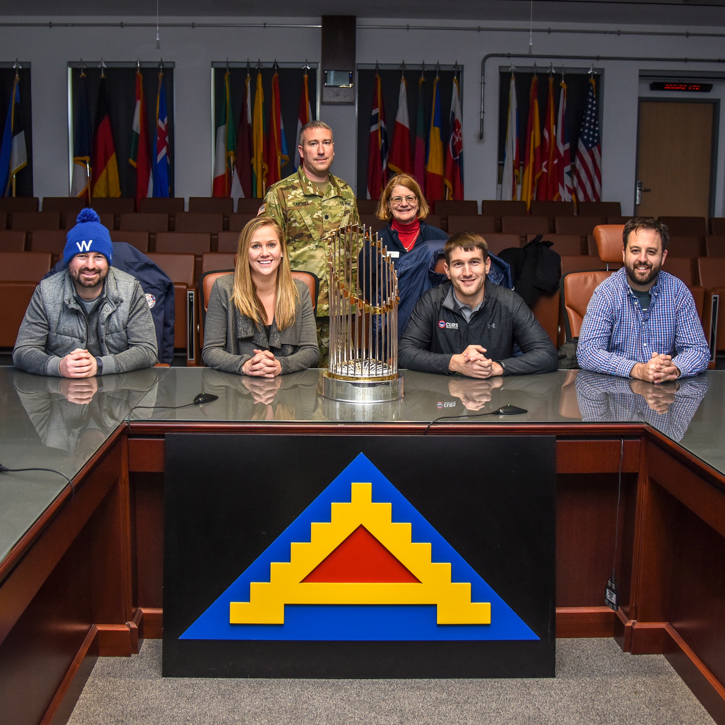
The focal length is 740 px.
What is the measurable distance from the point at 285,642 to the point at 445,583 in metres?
0.38

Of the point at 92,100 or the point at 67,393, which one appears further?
the point at 92,100

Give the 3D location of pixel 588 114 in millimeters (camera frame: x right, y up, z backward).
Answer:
(2367, 2602, -7746)

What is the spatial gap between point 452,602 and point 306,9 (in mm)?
7052

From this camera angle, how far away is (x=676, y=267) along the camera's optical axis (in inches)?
173

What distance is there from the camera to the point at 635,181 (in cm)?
824

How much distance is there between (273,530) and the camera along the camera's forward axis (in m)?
1.62

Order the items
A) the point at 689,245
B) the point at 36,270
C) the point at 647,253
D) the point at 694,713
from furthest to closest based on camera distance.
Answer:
the point at 689,245 > the point at 36,270 > the point at 647,253 > the point at 694,713

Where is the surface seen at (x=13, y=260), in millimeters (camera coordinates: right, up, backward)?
(-2015, 591, -4262)

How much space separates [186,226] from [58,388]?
4495mm

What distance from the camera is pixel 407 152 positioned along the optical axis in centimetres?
777

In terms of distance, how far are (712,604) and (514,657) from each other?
1.45ft

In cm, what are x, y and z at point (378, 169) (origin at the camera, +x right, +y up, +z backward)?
(17, 202, -773)

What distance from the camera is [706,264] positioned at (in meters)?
4.43

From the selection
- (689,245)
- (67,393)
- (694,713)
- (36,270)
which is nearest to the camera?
(694,713)

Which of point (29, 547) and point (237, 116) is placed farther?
point (237, 116)

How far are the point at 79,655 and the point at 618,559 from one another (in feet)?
4.21

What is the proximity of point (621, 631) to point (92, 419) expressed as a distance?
4.44 feet

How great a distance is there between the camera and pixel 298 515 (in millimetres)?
1617

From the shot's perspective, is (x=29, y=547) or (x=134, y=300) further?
(x=134, y=300)

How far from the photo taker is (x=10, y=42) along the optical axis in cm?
772

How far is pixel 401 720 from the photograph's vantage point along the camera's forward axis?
5.00 feet

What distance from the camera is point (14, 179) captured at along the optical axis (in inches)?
305
